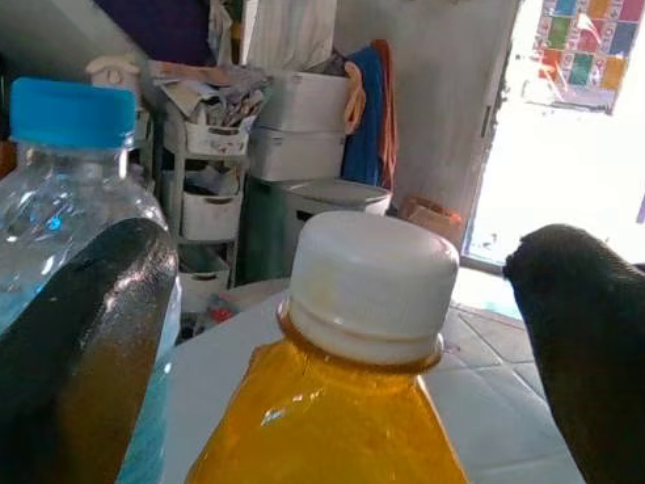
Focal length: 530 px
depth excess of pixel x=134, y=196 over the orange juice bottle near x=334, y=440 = 6.2 cm
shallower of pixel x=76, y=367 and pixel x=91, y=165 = pixel x=76, y=367
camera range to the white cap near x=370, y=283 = 8.0 cm
